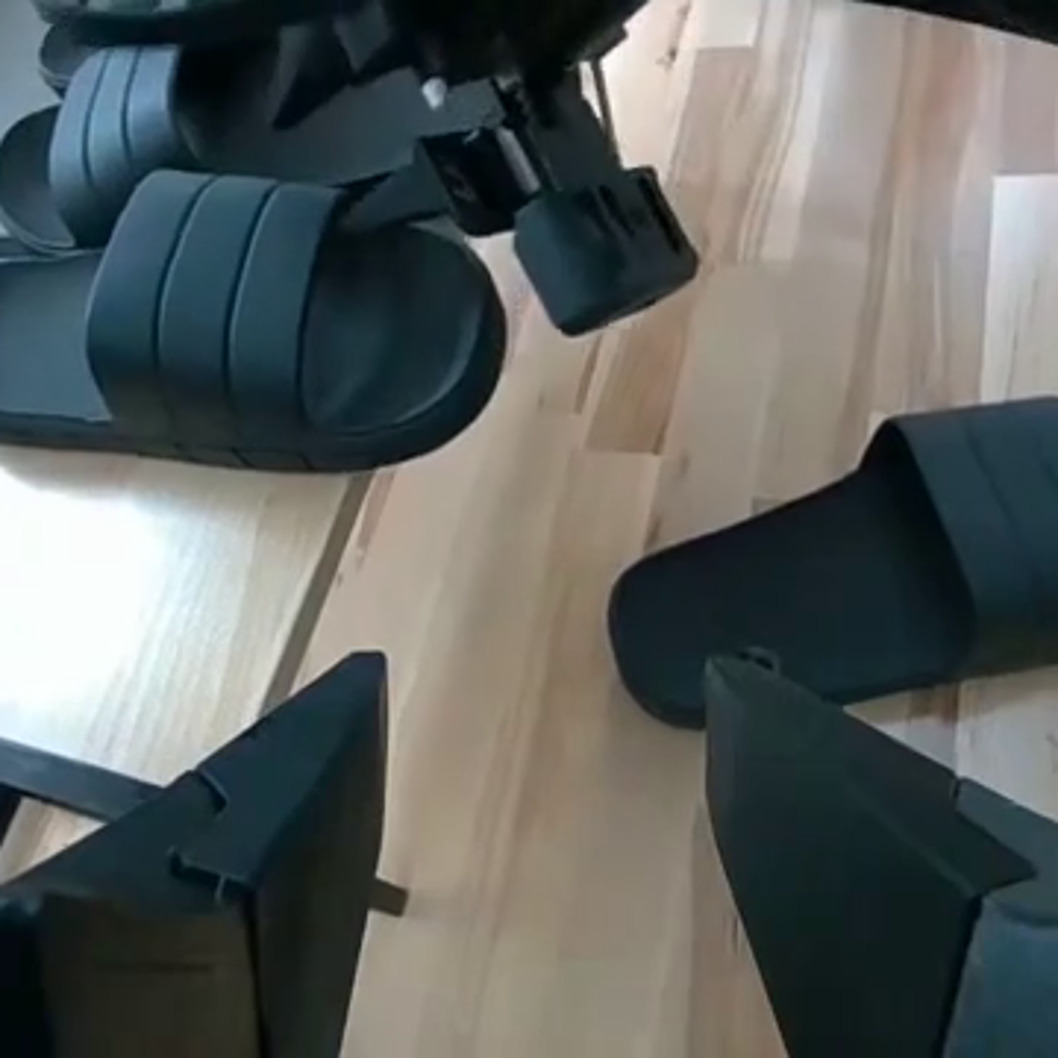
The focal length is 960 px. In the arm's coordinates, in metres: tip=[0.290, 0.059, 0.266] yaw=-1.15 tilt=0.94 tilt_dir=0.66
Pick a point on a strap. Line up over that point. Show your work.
Strap: pixel (1033, 504)
Going straight down, the gripper lands at: (752, 987)
Error right in the image ~ 0.123 m
Error up in the image ~ 0.143 m
Image right, in the arm's axes = (cos(yaw), sin(yaw)) = (cos(-1.15), sin(-1.15)) = (0.408, -0.913)
Image up, in the arm's axes = (-sin(yaw), cos(yaw)) = (0.913, 0.408)
Move = error right * image right + error up * image up = 0.123 * (0.408, -0.913) + 0.143 * (0.913, 0.408) = (0.181, -0.054) m
Goal = tip + move = (0.290, 0.059) + (0.181, -0.054) = (0.471, 0.005) m
Length of the move = sqrt(0.181**2 + (-0.054)**2) = 0.189 m
Lined up already (within 0.02 m)? 0.189 >= 0.02, so no
